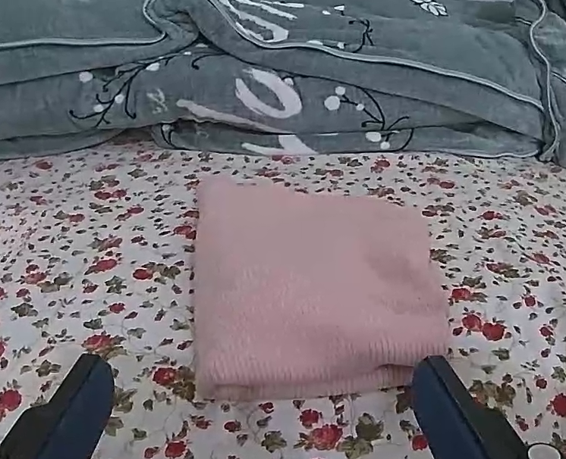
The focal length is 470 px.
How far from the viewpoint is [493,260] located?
0.454 metres

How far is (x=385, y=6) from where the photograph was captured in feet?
2.666

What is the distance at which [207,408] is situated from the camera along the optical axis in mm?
304

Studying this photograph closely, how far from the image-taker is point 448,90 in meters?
0.645

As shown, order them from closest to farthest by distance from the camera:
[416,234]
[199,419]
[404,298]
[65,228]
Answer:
[199,419] → [404,298] → [416,234] → [65,228]

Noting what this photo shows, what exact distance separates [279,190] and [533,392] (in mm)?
315

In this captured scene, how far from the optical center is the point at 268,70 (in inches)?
25.40

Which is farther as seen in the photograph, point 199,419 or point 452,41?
point 452,41

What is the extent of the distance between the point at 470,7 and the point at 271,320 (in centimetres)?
86.9

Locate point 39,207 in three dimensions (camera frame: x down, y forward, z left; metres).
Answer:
(-0.028, 0.526, 0.302)

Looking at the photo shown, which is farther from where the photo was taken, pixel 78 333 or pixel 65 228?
pixel 65 228

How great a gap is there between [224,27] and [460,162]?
1.324 feet

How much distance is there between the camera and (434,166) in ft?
2.155

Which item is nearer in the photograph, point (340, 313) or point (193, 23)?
point (340, 313)

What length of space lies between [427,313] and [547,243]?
28.2 centimetres

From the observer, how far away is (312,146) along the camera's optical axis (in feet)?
2.201

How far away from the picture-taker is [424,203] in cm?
57.1

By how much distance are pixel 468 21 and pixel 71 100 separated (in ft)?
2.463

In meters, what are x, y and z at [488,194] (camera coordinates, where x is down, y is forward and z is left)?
(-0.049, 0.595, -0.282)

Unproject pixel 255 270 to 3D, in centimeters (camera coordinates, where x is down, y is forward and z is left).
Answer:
(3.2, 35.8, 2.1)

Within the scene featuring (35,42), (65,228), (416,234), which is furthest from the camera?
(35,42)

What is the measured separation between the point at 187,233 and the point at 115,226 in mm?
86

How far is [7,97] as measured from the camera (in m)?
0.577
